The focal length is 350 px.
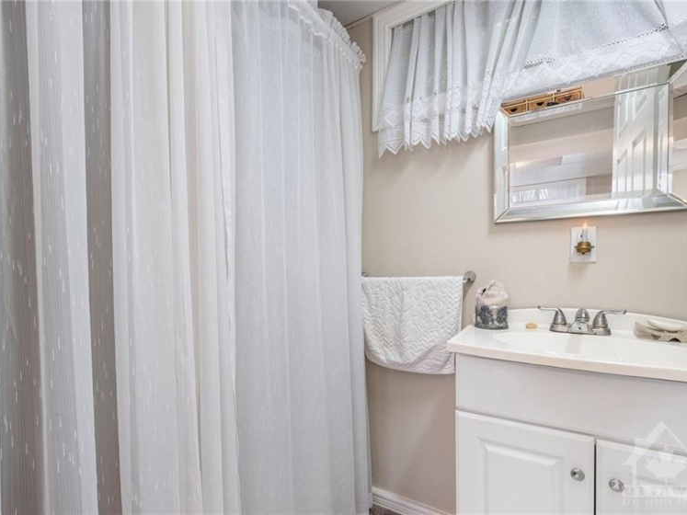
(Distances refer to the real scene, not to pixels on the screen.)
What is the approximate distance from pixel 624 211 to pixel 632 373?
0.61 m

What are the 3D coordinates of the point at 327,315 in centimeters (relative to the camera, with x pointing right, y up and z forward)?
(-6, -22, 133)

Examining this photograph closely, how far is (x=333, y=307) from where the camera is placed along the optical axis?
1.37 m

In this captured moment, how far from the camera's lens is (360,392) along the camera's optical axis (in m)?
1.49

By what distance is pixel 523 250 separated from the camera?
135 cm

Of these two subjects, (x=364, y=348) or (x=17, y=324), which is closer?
(x=17, y=324)

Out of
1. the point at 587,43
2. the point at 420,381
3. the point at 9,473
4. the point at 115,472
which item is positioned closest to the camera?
the point at 9,473

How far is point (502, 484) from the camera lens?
38.8 inches

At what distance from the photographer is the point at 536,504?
0.95m

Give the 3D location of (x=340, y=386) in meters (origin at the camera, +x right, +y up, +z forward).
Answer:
(-0.01, -0.50, 1.36)

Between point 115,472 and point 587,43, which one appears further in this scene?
point 587,43

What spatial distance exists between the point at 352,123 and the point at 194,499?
1.40m

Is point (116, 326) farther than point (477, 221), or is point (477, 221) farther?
point (477, 221)

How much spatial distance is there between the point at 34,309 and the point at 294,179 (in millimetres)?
793

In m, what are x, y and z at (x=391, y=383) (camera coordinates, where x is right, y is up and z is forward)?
(0.22, -0.57, 1.61)

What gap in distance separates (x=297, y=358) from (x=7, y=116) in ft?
3.01

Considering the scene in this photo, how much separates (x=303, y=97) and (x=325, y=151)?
21 cm

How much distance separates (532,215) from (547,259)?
0.17m

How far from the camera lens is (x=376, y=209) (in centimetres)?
167

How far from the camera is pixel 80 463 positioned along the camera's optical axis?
574mm

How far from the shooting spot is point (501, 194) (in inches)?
53.7

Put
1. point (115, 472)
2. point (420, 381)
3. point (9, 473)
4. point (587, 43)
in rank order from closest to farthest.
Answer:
point (9, 473) → point (115, 472) → point (587, 43) → point (420, 381)

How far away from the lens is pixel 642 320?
1.15 meters
